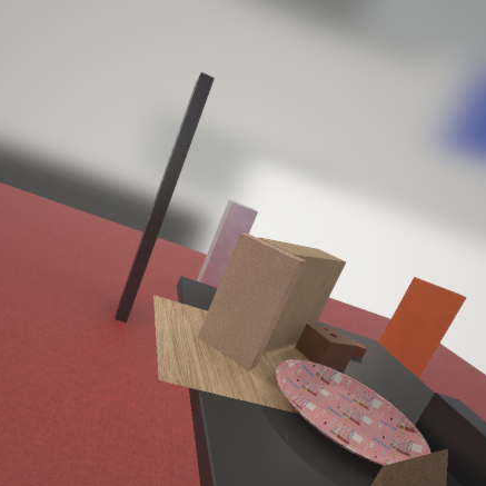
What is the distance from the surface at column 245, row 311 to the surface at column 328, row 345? About 200 mm
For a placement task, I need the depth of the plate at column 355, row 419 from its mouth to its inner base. About 13 mm
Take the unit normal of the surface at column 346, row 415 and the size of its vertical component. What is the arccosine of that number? About 0°
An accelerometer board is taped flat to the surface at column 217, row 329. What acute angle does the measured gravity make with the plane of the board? About 0°
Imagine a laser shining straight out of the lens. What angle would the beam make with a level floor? About 8°
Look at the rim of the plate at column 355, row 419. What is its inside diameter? About 216 mm
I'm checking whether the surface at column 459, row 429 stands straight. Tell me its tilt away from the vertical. About 0°
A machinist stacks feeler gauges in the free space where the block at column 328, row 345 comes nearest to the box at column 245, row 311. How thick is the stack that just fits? About 152 mm
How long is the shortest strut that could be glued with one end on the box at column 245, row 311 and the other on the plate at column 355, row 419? About 28 mm
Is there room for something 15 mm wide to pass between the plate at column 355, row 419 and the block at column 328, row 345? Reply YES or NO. YES
